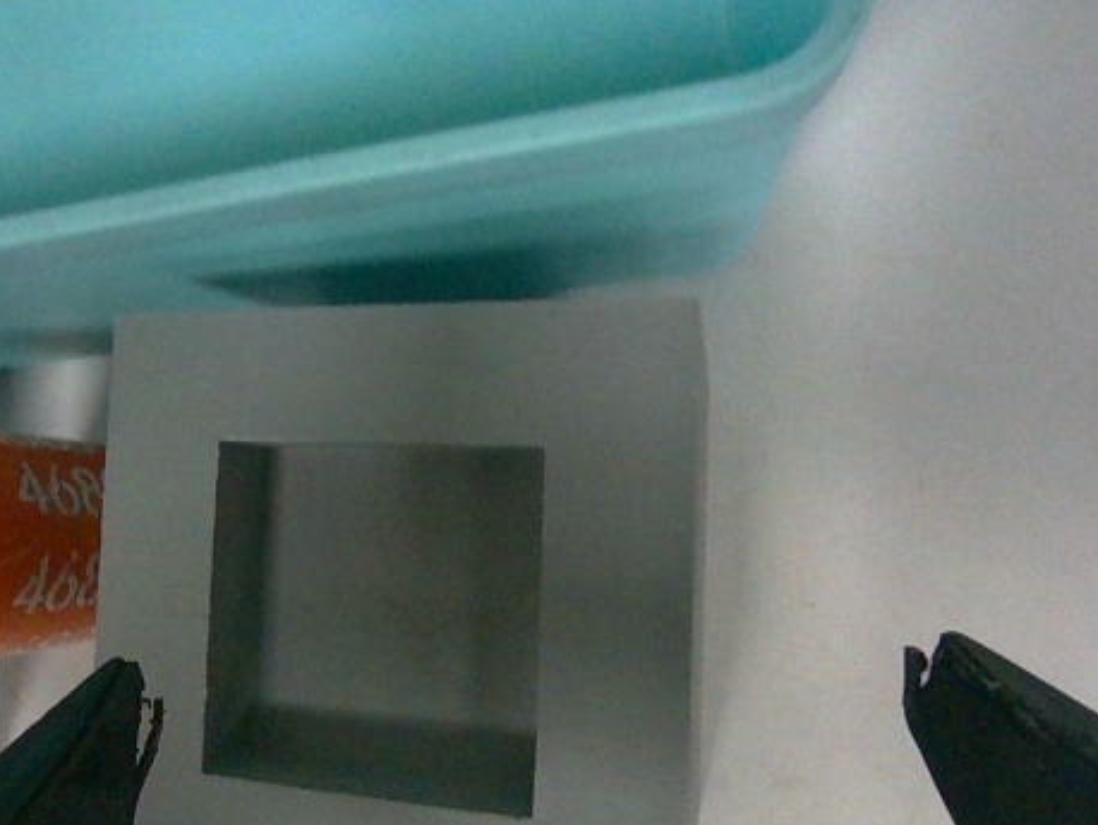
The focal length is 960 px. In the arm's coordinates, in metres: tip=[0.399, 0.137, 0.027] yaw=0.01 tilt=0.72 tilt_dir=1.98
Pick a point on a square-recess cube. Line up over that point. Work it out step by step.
Square-recess cube: at (629, 490)
Spot straight below the gripper: (542, 648)
Gap right in the picture ≈ 0.011 m
Gap up in the picture ≈ 0.021 m
Picture right, in the arm's axes = (cos(yaw), sin(yaw)) = (cos(0.01), sin(0.01)) = (1.000, 0.010)
Picture up, in the arm's axes = (-sin(yaw), cos(yaw)) = (-0.010, 1.000)
Move = gap right × picture right + gap up × picture up = 0.011 × (1.000, 0.010) + 0.021 × (-0.010, 1.000) = (0.011, 0.021) m
Goal = tip + move = (0.399, 0.137) + (0.011, 0.021) = (0.410, 0.158) m
Distance to move = √(0.011² + 0.021²) = 0.024 m
Lined up before the move (within 0.02 m)? 0.024 ≥ 0.02, so no
